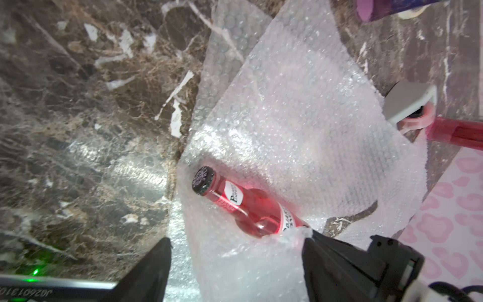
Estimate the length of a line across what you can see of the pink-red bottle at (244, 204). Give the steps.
Real span: about 12.5 cm
Edges: (198, 170), (281, 232)
Span in the image = sqrt((281 - 198)^2 + (232 - 170)^2) = 104 px
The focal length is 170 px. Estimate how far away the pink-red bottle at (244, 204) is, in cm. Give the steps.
Distance from the camera = focal length * real span / span in the image = 170 * 12.5 / 104 = 20.4 cm
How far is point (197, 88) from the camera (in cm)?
17.0
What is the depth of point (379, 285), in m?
0.167
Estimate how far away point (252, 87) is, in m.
0.194
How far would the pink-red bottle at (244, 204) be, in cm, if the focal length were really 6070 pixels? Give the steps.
Distance from the camera = focal length * real span / span in the image = 6070 * 12.5 / 104 = 729.6 cm
